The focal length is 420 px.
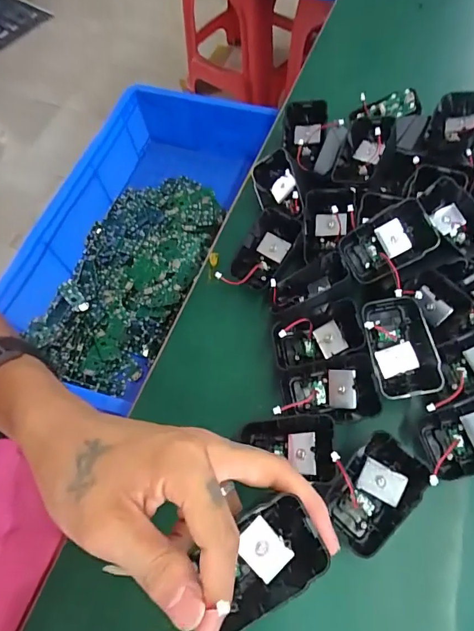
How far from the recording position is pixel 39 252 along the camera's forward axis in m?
0.768

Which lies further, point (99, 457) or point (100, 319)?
point (100, 319)

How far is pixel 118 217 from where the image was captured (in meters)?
0.884

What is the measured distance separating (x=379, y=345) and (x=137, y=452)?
0.188 metres

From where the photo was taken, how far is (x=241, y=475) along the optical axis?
224 mm

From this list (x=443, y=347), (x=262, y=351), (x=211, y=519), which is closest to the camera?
(x=211, y=519)

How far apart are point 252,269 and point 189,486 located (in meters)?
0.199

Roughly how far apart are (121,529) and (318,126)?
375 mm

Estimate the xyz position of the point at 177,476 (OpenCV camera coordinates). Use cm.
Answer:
(-2.7, 7.3, 19.7)

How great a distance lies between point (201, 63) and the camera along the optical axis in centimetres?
144.6

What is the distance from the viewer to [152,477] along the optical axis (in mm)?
201

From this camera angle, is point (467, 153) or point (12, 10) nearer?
point (467, 153)

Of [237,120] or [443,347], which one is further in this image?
[237,120]

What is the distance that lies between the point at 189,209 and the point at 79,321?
1.015 feet

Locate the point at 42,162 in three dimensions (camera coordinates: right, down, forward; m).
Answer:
(-0.740, -0.592, 1.612)

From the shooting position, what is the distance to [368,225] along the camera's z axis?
321 millimetres

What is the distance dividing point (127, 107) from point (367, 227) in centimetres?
80.0

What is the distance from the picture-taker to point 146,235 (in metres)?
0.849

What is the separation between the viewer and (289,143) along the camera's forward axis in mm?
411

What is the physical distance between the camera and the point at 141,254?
82.5cm

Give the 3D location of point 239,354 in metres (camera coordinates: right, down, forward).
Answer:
(0.003, 0.031, 0.346)

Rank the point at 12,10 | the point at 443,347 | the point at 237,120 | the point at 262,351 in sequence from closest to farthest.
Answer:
the point at 443,347, the point at 262,351, the point at 237,120, the point at 12,10

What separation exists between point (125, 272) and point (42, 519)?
502 mm
